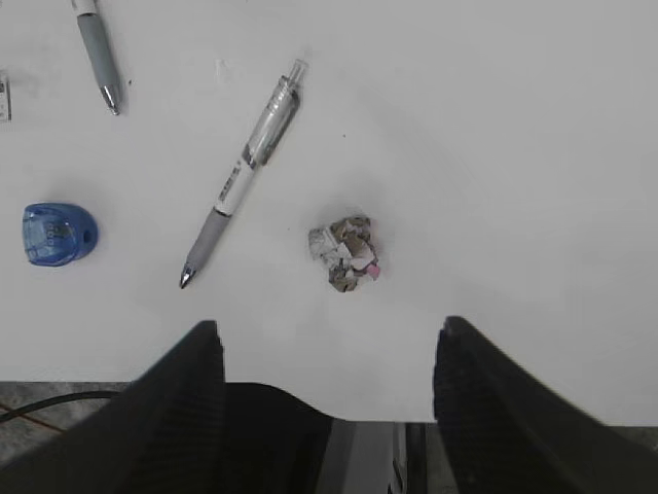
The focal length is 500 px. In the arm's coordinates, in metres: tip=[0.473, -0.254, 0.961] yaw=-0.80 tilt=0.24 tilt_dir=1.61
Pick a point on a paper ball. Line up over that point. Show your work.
Paper ball: at (346, 252)
Where the gripper would land: (375, 193)
Gap right in the image: about -0.012 m
Gap up in the image: about -0.026 m
Image right, in the arm's axes = (cos(yaw), sin(yaw)) = (cos(-0.80), sin(-0.80)) = (0.697, -0.717)
Image up, in the arm's axes = (-sin(yaw), cos(yaw)) = (0.717, 0.697)
Move = gap right * image right + gap up * image up = -0.012 * (0.697, -0.717) + (-0.026) * (0.717, 0.697) = (-0.027, -0.010) m
Target = tip + move = (0.473, -0.254) + (-0.027, -0.010) = (0.446, -0.264) m
Length of the move = sqrt((-0.027)^2 + (-0.010)^2) = 0.029 m
Lined up to begin with (within 0.02 m)? 0.029 >= 0.02, so no
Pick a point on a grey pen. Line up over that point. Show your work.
Grey pen: at (242, 175)
Where the gripper would land: (375, 193)
Gap right in the image: about -0.076 m
Gap up in the image: about 0.010 m
Image right, in the arm's axes = (cos(yaw), sin(yaw)) = (cos(-0.80), sin(-0.80)) = (0.697, -0.717)
Image up, in the arm's axes = (-sin(yaw), cos(yaw)) = (0.717, 0.697)
Move = gap right * image right + gap up * image up = -0.076 * (0.697, -0.717) + 0.010 * (0.717, 0.697) = (-0.046, 0.061) m
Target = tip + move = (0.473, -0.254) + (-0.046, 0.061) = (0.427, -0.193) m
Length of the move = sqrt((-0.046)^2 + 0.061^2) = 0.076 m
Lined up to begin with (within 0.02 m)? 0.076 >= 0.02, so no
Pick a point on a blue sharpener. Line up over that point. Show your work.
Blue sharpener: at (58, 233)
Where the gripper would land: (375, 193)
Gap right in the image: about -0.186 m
Gap up in the image: about -0.027 m
Image right, in the arm's axes = (cos(yaw), sin(yaw)) = (cos(-0.80), sin(-0.80)) = (0.697, -0.717)
Image up, in the arm's axes = (-sin(yaw), cos(yaw)) = (0.717, 0.697)
Move = gap right * image right + gap up * image up = -0.186 * (0.697, -0.717) + (-0.027) * (0.717, 0.697) = (-0.149, 0.115) m
Target = tip + move = (0.473, -0.254) + (-0.149, 0.115) = (0.324, -0.139) m
Length of the move = sqrt((-0.149)^2 + 0.115^2) = 0.188 m
Lined up to begin with (within 0.02 m)? 0.188 >= 0.02, so no
